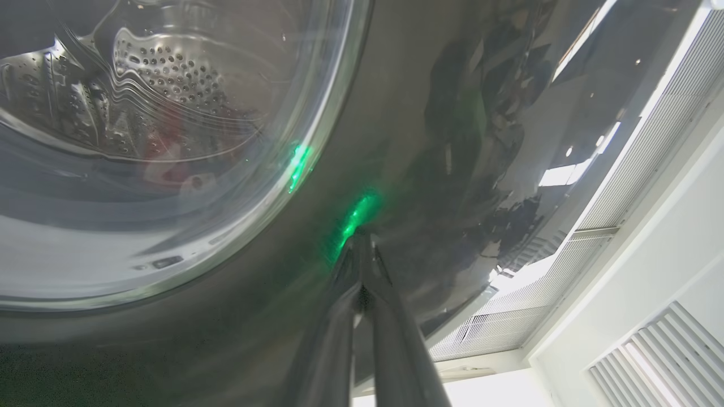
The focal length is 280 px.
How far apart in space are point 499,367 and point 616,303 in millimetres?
1221

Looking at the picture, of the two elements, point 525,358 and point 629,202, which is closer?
point 629,202

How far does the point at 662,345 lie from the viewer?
5.634ft

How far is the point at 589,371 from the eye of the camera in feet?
7.103

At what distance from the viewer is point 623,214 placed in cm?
185.6

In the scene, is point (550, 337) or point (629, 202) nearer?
point (629, 202)

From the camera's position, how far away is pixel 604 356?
6.738ft

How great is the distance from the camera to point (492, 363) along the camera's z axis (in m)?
2.699

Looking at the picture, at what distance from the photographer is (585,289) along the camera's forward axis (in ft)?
7.150

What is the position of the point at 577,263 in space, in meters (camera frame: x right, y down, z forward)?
(1.633, 0.346, 2.090)

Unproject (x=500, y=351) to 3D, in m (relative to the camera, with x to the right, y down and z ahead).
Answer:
(1.388, 1.385, 2.812)

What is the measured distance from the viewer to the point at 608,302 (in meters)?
2.014

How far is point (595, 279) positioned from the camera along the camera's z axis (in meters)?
2.091

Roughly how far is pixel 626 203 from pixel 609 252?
419 mm

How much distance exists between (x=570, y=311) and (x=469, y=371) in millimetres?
1070

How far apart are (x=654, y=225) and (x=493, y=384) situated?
1852 millimetres
